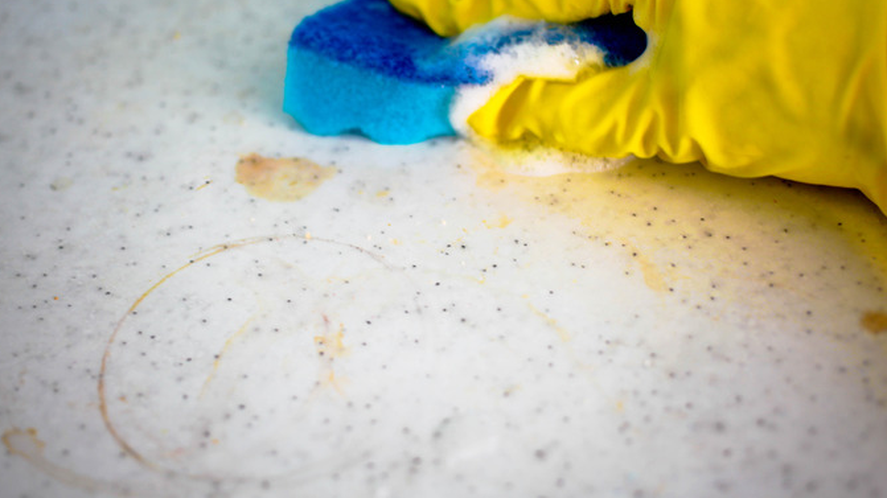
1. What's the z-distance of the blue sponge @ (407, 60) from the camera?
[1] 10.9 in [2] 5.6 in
1
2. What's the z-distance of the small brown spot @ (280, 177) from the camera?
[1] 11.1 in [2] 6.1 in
1
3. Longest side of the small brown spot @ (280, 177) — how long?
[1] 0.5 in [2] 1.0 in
2
